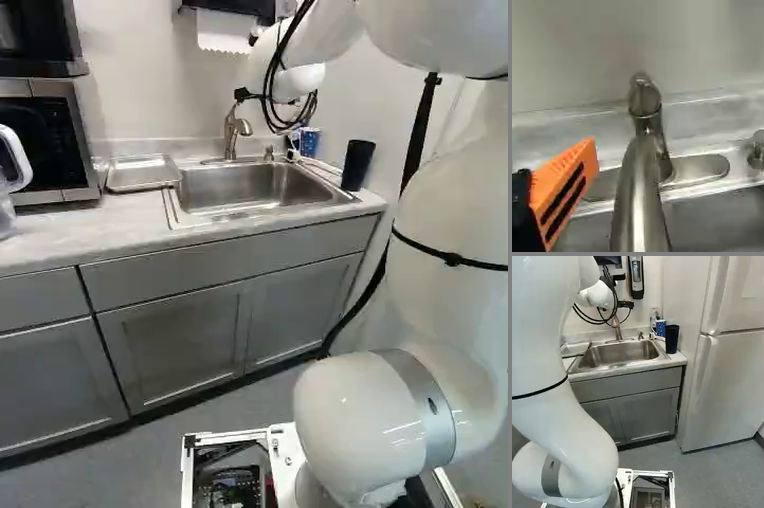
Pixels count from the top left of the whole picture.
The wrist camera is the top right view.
Seen from the camera, the faucet at (x=640, y=224) lies at a depth of 23.6 cm.
Point (x=569, y=128) has a depth from the camera of 53.2 cm.
Given point (x=556, y=251) and point (x=552, y=223), the farther one from the lens is point (x=556, y=251).
Of point (x=536, y=86) and point (x=556, y=227), the one sitting further away is point (x=536, y=86).
The photo places point (x=761, y=51) at a depth of 44.5 cm.
The camera sees point (x=740, y=49) at a depth of 44.3 cm.
The distance of point (x=740, y=49) from the faucet at (x=640, y=224) is about 34.4 cm.
